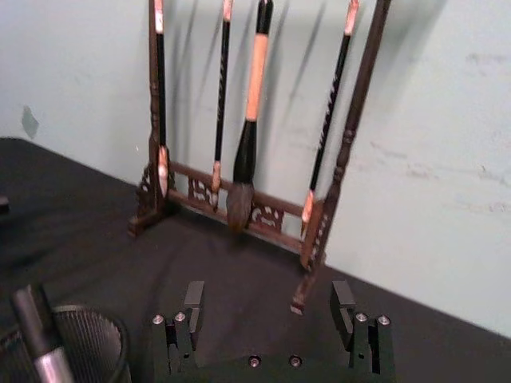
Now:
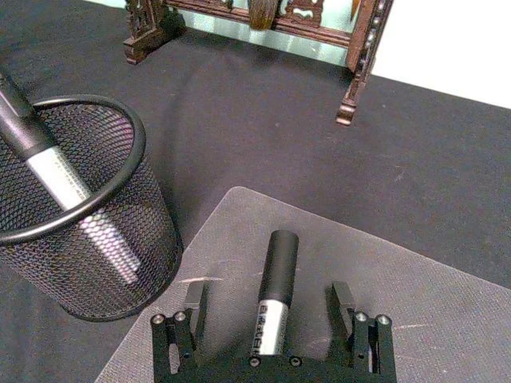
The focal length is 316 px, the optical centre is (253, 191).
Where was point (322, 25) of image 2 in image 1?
[282, 231]
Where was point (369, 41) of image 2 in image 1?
[313, 255]
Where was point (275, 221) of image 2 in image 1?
out of view
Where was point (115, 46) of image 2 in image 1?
[121, 220]
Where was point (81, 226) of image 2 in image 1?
out of view
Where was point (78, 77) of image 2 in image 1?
[85, 245]
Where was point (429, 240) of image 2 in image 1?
out of view
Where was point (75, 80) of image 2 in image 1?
[81, 248]
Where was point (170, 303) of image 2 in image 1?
out of view
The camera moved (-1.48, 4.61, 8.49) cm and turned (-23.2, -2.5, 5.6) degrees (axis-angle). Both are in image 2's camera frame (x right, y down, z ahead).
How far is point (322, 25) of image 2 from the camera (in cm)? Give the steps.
Same point in image 1: (282, 231)
Lens distortion: small
Without the rotation = (282, 231) rotated by (23.2, 2.5, -5.6) degrees = (295, 97)
Disparity in y = 97 - 25 = 72 px
Pixels from centre = 97 - 191 = -94 px
Depth = (focal length * move down - pixels from centre * move ahead) / disparity = (316 * 4.61 - (-94) * 8.49) / 72 = (1456.76 - (-798.06)) / 72 = 2254.82 / 72 = 31.3 cm
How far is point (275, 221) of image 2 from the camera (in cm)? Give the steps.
Same point in image 1: out of view, so can't triangulate
Depth ~ 22.8 cm
